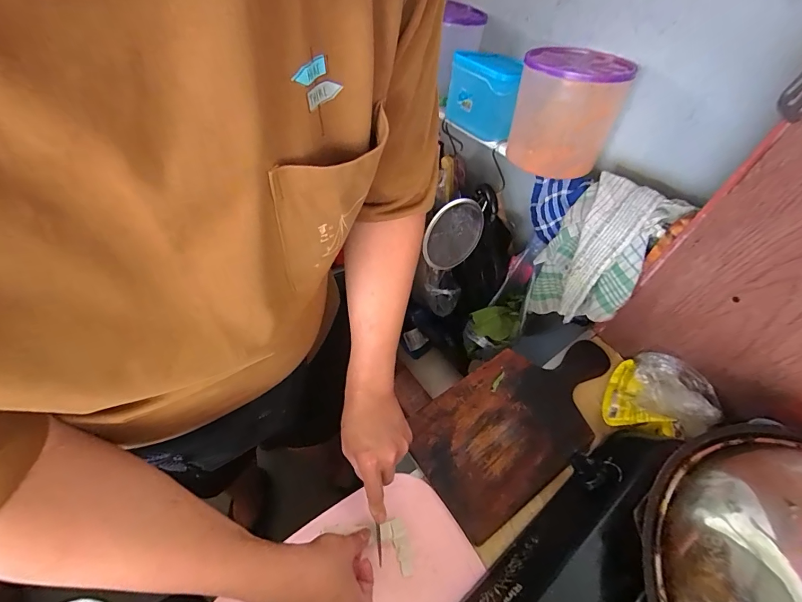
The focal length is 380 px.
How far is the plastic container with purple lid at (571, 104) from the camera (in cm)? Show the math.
Edges: (582, 47), (557, 179)
Real span ≈ 19.6 cm
Span in the image = √((582 − 557)² + (179 − 47)²) = 134 px
Depth = focal length × real span / span in the image = 380 × 19.6 / 134 = 55.6 cm
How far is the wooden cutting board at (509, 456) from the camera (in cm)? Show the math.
Edges: (431, 487), (610, 360)
Real span ≈ 32.3 cm
Span in the image = √((610 − 431)² + (487 − 360)²) = 219 px
Depth = focal length × real span / span in the image = 380 × 32.3 / 219 = 56.0 cm
